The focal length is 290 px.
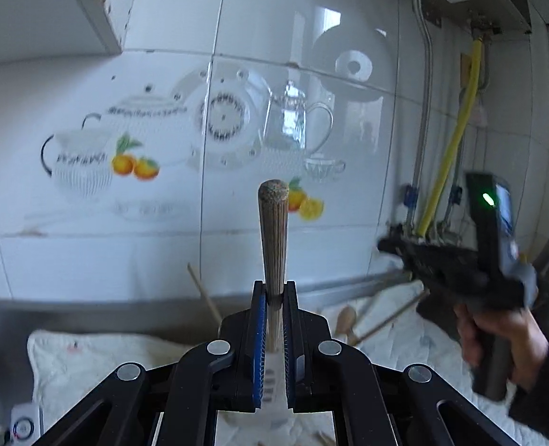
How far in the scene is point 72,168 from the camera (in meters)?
0.314

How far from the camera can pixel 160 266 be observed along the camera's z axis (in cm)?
40.4

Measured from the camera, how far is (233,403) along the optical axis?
64 millimetres

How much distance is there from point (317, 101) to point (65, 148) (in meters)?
0.372

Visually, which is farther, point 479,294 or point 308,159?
point 308,159

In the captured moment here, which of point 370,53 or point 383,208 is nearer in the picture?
point 370,53

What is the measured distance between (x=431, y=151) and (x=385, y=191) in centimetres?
15.5

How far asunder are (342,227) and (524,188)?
47.4 centimetres

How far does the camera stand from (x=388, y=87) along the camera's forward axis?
1.507 feet

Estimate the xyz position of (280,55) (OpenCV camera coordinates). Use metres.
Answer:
(0.008, -0.242, 0.375)

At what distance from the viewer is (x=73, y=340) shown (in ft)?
1.112

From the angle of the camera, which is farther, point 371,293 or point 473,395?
point 371,293

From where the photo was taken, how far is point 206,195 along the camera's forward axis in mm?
400

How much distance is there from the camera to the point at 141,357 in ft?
1.269

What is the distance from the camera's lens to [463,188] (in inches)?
24.73

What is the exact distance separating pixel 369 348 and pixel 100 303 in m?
0.481

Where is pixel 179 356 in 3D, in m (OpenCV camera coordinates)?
(-0.149, 0.209, 0.408)

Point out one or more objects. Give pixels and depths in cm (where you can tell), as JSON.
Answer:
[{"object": "wooden spoon", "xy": [345, 318], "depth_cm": 40.2}, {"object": "wooden utensil handle", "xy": [273, 232]}, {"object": "white cloth", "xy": [93, 364], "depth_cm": 35.3}]
